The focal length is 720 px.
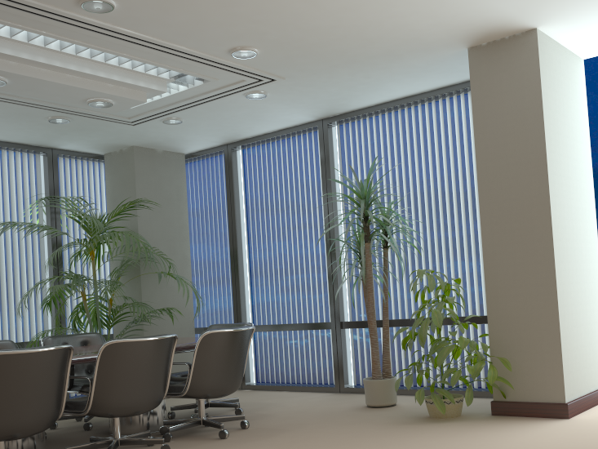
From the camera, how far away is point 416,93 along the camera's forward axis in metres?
7.28

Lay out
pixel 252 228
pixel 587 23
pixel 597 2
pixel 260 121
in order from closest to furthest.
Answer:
pixel 597 2, pixel 587 23, pixel 260 121, pixel 252 228

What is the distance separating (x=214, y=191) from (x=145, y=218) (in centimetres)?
100

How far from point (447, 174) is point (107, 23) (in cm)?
353

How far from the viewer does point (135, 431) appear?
19.9 feet

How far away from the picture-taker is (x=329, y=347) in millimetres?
8100

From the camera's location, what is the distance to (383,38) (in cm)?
572

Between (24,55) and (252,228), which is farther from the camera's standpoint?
(252,228)

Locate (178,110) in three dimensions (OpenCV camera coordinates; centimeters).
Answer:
(-121, -114, 745)

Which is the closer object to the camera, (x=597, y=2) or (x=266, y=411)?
(x=597, y=2)

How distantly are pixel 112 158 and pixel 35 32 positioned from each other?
3.98 metres

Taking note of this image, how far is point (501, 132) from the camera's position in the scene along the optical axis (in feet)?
19.0

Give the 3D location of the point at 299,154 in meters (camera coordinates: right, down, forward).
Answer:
(0.00, -0.81, 8.52)

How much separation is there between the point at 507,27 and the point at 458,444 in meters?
3.18

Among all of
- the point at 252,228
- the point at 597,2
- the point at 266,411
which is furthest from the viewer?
the point at 252,228

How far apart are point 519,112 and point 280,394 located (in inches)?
163

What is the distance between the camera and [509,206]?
18.7 ft

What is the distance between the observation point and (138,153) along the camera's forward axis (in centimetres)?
895

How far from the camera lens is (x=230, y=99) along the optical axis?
716 centimetres

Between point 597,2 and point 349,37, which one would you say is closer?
point 597,2

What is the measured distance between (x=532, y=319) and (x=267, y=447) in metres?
2.27

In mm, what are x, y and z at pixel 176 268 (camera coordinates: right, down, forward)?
(-1538, 567, 9167)

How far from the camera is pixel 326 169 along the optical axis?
803cm
